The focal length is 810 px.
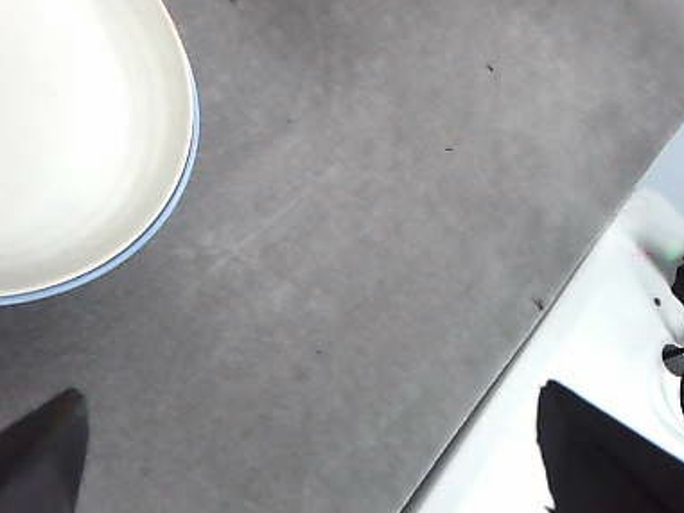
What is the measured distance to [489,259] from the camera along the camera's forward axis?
0.48 meters

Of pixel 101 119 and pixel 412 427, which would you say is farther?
pixel 412 427

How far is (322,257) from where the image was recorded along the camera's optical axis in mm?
423

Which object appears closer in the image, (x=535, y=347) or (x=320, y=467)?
(x=320, y=467)

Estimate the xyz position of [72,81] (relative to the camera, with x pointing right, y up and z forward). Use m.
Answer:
(-0.110, 0.072, 0.328)

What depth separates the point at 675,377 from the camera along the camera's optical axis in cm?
51.6

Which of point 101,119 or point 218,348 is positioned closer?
point 101,119

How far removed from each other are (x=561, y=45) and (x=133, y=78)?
356 millimetres

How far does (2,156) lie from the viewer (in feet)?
1.00

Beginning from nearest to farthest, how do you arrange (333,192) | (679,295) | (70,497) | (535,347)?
(70,497), (333,192), (535,347), (679,295)

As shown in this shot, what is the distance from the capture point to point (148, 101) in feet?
1.09

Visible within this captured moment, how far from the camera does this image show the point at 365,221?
1.460 ft

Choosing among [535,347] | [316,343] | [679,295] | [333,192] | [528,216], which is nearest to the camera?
[316,343]

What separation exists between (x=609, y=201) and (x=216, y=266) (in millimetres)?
289

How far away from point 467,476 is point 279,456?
0.10 meters

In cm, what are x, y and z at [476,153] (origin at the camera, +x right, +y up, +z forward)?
(8.3, 6.4, 50.5)

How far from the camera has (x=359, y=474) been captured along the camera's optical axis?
15.44 inches

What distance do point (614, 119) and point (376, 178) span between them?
0.22 meters

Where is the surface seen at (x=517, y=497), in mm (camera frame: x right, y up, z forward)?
(90, -123, 430)

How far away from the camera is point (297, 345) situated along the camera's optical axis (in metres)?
0.40

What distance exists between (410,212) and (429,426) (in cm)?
11.9

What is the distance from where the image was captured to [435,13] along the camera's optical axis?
20.87 inches

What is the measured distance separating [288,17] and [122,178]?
19.1 centimetres
